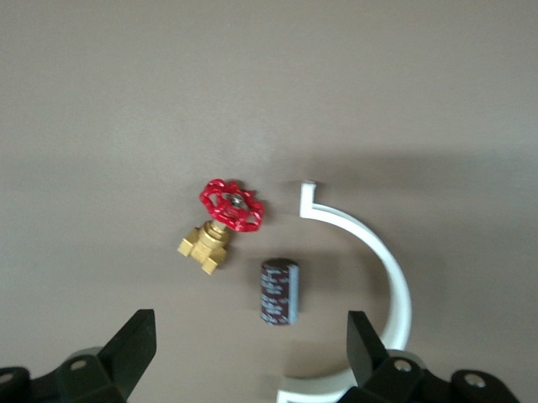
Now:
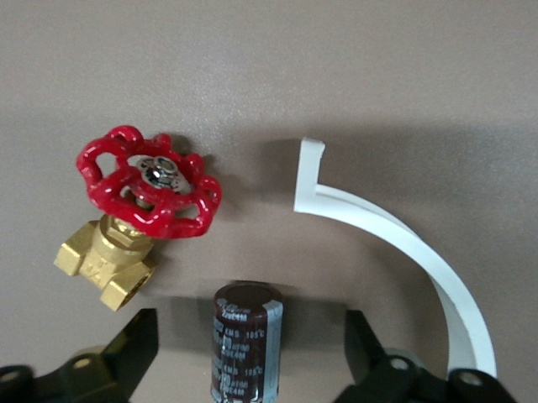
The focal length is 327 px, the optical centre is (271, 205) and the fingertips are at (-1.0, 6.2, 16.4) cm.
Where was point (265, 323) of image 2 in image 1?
[289, 275]
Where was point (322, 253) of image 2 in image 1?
[318, 239]
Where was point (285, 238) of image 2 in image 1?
[297, 232]
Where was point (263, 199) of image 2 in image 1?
[285, 212]
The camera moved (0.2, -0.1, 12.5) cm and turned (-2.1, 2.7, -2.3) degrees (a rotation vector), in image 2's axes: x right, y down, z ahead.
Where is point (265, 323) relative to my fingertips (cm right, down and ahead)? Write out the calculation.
In image 1: (289, 275)
Lens distortion: small
With the camera's turn undone = (289, 275) rotated by (2.1, -2.7, 2.3) degrees = (271, 263)
Parallax in y = 263 - 323 = -60 px
Pixels from centre = 263 - 205 = 58 px
Depth = (focal length × move down - pixels from centre × move ahead) / parallax = (327 × (-0.1) - 58 × 12.5) / (-60) = (-32.7 - 725) / (-60) = -757.7 / (-60) = 12.6 cm
Right of the camera = (x - centre x) × depth / focal length = (265 - 271) × 12.6 / 327 = -0.2 cm
Down from the camera = (y - centre y) × depth / focal length = (323 - 205) × 12.6 / 327 = 4.5 cm
From the fingertips = (right, down, depth) - fingertips = (-0.2, 4.5, 12.6) - (-1.0, 6.2, 16.4) = (0.8, -1.7, -3.8) cm
Between the fingers? no
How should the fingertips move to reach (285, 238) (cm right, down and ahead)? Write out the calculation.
In image 1: (297, 232)
Lens distortion: small
With the camera's turn undone = (297, 232) rotated by (2.1, -2.7, 2.3) degrees = (281, 221)
Parallax in y = 221 - 238 = -17 px
Pixels from centre = 221 - 205 = 16 px
Depth = (focal length × move down - pixels from centre × move ahead) / parallax = (327 × (-0.1) - 16 × 12.5) / (-17) = (-32.7 - 200) / (-17) = -232.7 / (-17) = 13.7 cm
Right of the camera = (x - centre x) × depth / focal length = (285 - 271) × 13.7 / 327 = 0.6 cm
Down from the camera = (y - centre y) × depth / focal length = (238 - 205) × 13.7 / 327 = 1.4 cm
From the fingertips = (right, down, depth) - fingertips = (0.6, 1.4, 13.7) - (-1.0, 6.2, 16.4) = (1.6, -4.8, -2.7) cm
Between the fingers? no
